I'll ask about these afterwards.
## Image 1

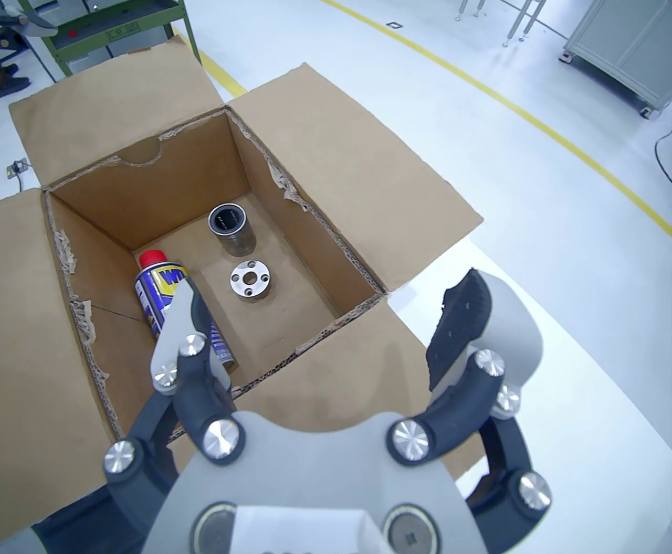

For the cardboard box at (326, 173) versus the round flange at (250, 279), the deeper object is the round flange.
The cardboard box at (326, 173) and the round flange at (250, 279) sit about 199 mm from each other.
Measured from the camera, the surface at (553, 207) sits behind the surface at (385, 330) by 1038 mm.
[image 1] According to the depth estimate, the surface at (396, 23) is 2075 mm from the camera.
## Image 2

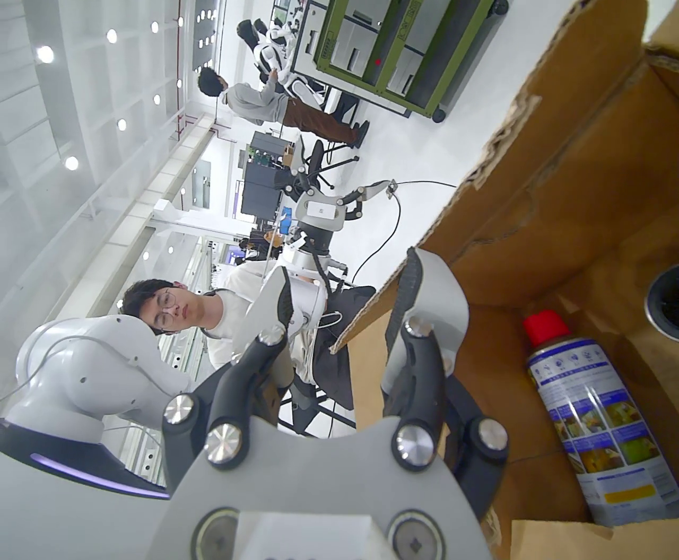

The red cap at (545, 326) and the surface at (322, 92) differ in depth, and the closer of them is the red cap at (545, 326).
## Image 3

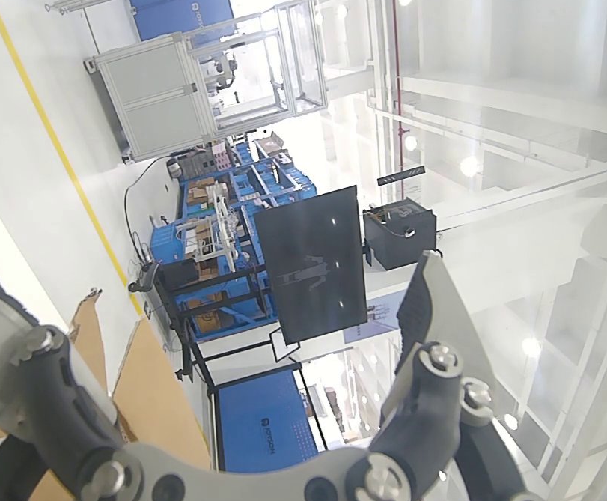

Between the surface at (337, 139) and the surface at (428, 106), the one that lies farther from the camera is the surface at (337, 139).
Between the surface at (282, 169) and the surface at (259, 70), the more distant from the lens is the surface at (282, 169).
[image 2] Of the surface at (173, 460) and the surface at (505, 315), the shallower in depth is the surface at (173, 460).
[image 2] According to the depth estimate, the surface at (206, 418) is 69 mm from the camera.
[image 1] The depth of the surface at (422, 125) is 1474 mm.
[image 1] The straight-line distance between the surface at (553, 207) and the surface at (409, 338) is 1606 mm.
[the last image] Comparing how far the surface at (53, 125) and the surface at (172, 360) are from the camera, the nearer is the surface at (53, 125).
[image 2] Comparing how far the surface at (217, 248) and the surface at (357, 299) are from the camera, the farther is the surface at (217, 248).
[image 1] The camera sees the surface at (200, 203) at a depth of 401 mm.
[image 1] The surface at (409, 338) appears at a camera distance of 200 mm.
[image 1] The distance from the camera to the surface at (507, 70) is 1814 mm.
